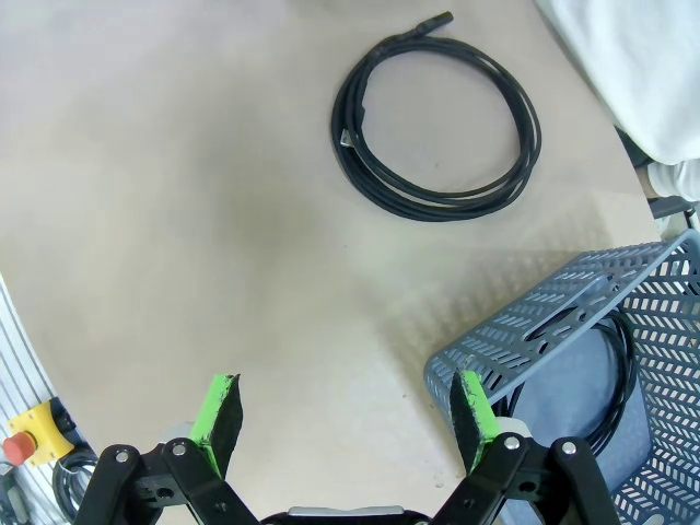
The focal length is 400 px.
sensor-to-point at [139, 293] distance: 28.7 cm
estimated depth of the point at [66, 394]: 28.2 cm
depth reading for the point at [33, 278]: 27.6 cm
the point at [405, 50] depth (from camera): 29.3 cm
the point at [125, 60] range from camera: 27.8 cm
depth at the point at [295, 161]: 29.6 cm
